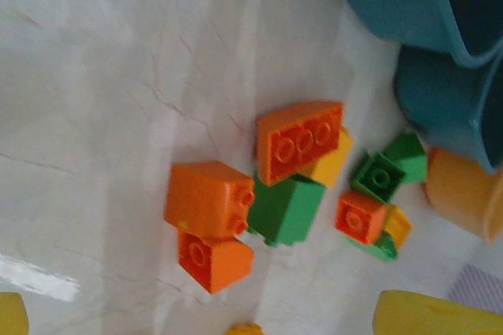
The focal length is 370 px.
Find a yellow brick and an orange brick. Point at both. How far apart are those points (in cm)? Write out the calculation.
Yellow brick: at (323, 171), depth ~ 24.9 cm
Orange brick: at (300, 133), depth ~ 20.9 cm
Offset in the image plane ~ 3.4 cm
Depth offset = 24.9 - 20.9 = 4.0 cm
Total distance = sqrt(offset in the image plane**2 + depth offset**2) = sqrt(3.4**2 + 4.0**2) = 5.2 cm
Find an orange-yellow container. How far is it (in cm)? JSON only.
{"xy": [469, 196], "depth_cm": 35.9}
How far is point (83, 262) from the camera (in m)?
0.18
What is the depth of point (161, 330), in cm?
23.0
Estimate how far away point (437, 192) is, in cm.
39.3
